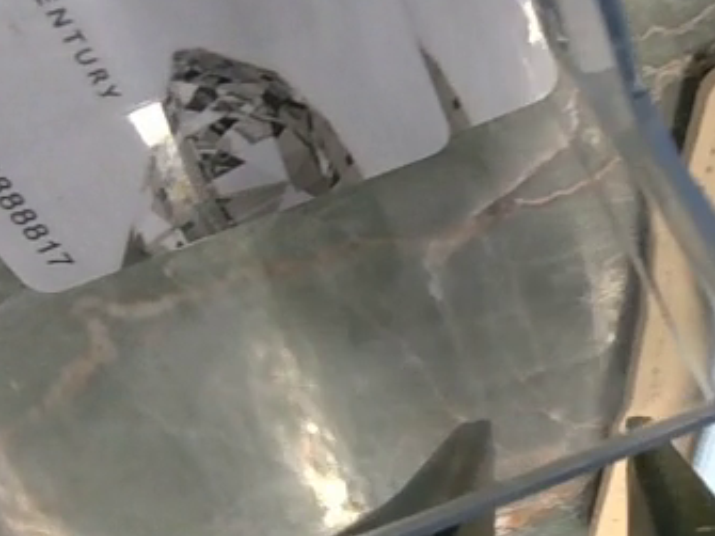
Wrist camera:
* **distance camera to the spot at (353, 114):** 123 millimetres
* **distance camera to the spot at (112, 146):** 124 millimetres
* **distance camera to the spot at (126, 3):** 113 millimetres
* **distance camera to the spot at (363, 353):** 147 millimetres
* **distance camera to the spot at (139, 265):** 134 millimetres
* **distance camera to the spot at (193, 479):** 161 millimetres
